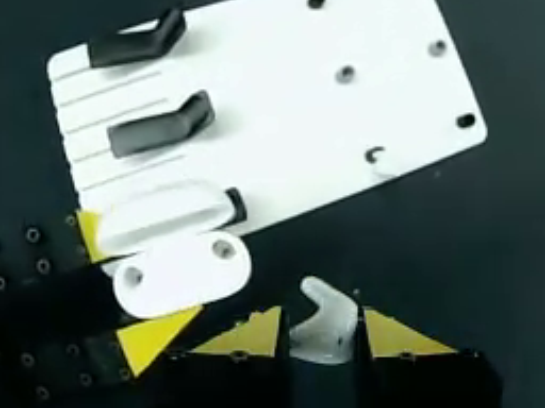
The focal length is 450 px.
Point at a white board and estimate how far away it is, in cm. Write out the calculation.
Position in the image: (299, 124)
Edges: (231, 0), (298, 213)
Span in pixels = sqrt((298 - 231)^2 + (213 - 0)^2) = 223 px
Real span: about 15.8 cm
Depth = focal length * real span / span in pixels = 450 * 15.8 / 223 = 31.9 cm
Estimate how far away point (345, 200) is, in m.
0.31
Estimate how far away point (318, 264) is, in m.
0.30
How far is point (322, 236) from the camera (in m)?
0.30
